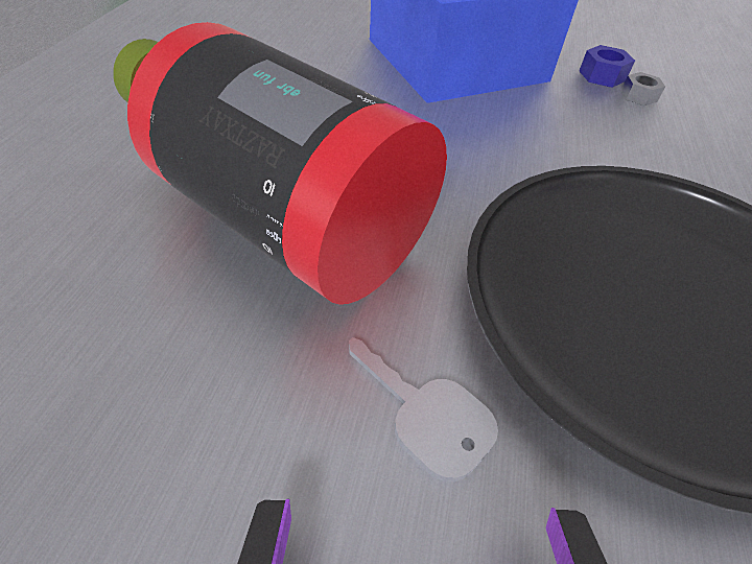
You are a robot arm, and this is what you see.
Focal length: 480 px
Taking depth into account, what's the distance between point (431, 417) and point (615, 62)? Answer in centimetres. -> 26.3
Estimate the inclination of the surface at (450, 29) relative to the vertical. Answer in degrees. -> 0
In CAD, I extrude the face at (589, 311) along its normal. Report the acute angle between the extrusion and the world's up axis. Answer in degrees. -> 0
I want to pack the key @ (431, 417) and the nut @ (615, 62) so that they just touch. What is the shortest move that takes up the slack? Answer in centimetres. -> 24.3
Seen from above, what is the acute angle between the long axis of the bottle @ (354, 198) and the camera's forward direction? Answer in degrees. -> 53
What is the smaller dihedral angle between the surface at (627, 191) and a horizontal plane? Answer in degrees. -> 27
